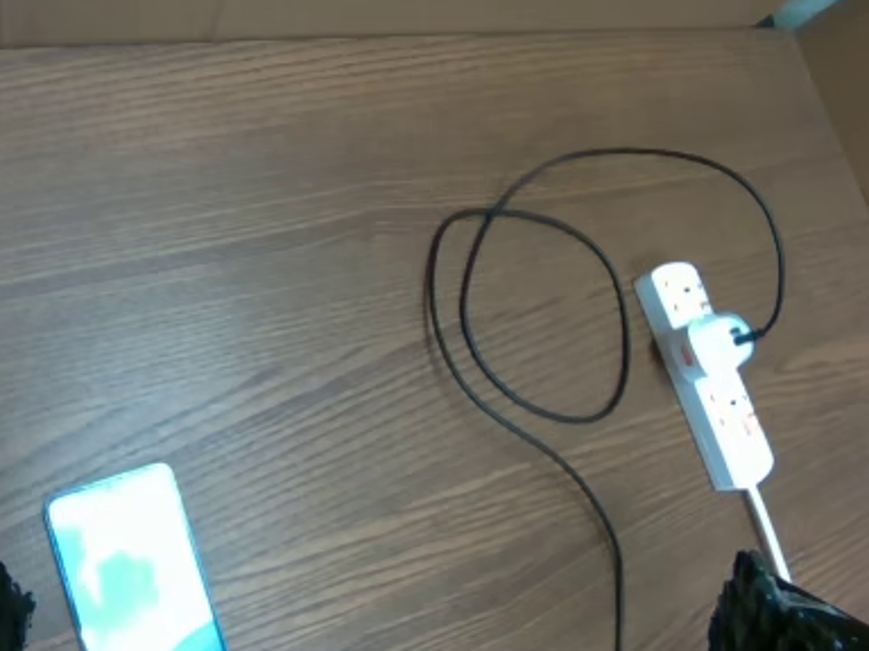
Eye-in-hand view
the phone camera range:
0.433 metres
lateral move to align with the phone:
left by 0.133 metres
